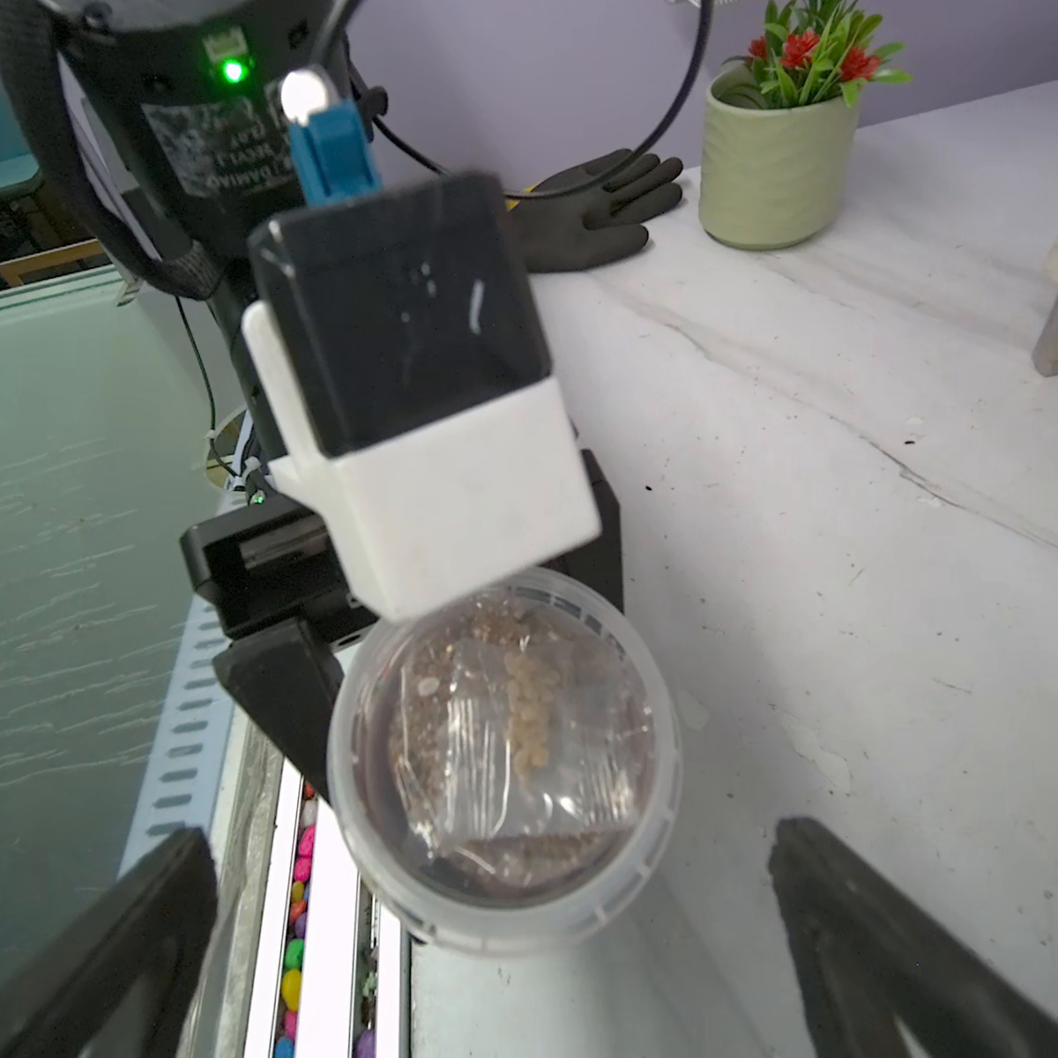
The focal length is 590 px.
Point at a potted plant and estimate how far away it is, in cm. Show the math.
Location: (783, 93)
Opposite edges: (714, 80), (848, 153)
Apparent size = √((848 − 714)² + (153 − 80)²) = 153 px
Physical size ≈ 10.7 cm
Distance from the camera = focal length × physical size / apparent size = 590 × 10.7 / 153 = 41.3 cm
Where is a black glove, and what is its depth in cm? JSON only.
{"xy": [577, 233], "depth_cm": 48.0}
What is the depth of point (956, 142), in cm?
49.9
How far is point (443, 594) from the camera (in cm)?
6.9
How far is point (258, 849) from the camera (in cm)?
25.7
